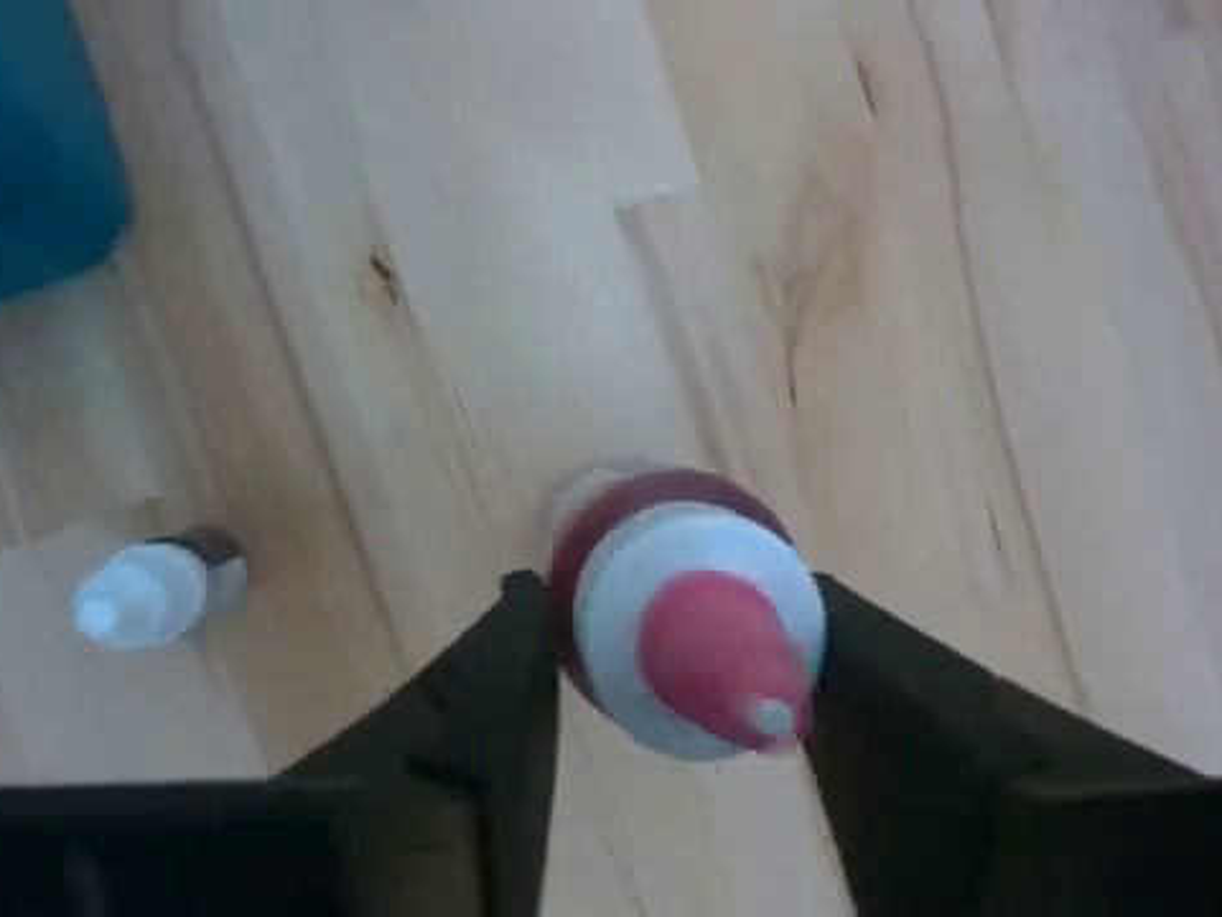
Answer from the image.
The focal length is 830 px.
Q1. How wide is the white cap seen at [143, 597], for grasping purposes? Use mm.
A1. About 20mm across.

